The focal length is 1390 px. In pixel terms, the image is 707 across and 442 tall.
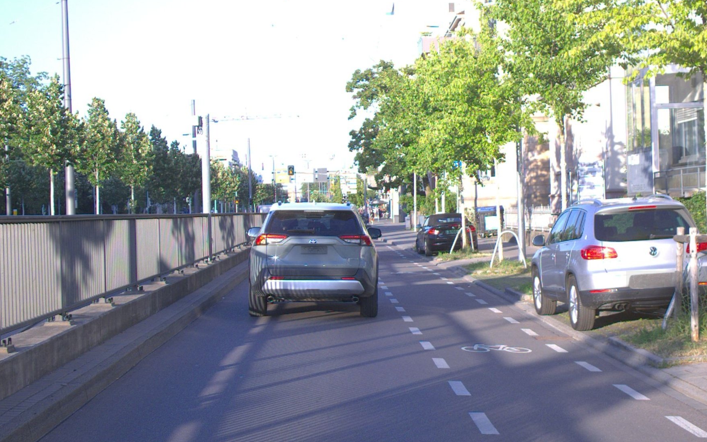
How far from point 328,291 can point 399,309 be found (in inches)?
131

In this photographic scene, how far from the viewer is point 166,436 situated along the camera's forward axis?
31.1ft

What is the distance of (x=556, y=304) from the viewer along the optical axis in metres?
20.3

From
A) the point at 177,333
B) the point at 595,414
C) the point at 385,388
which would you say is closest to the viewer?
the point at 595,414

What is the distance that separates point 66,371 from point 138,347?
2232mm

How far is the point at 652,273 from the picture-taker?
17.1 meters

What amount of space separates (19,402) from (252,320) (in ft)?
31.9

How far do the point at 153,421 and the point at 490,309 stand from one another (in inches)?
485

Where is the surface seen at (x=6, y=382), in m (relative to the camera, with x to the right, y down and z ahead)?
(-2.39, 1.10, 9.53)

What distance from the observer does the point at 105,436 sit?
9406mm

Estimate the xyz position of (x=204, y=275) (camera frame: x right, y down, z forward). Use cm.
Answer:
(-252, 91, 2345)

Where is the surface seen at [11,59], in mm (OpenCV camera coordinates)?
(-9660, -4523, 39136)

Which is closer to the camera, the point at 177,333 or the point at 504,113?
the point at 177,333

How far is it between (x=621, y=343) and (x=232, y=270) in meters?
14.0

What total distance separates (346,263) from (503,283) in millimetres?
10352

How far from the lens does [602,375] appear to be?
524 inches

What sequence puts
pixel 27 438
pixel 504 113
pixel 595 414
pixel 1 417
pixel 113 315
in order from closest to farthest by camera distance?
pixel 27 438, pixel 1 417, pixel 595 414, pixel 113 315, pixel 504 113

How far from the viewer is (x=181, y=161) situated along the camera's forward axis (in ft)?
258

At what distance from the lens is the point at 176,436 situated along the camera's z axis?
31.0 ft

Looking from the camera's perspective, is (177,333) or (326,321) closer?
(177,333)

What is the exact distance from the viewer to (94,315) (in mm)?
14088

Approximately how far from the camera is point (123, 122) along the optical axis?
5855 centimetres

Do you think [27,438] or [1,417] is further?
[1,417]
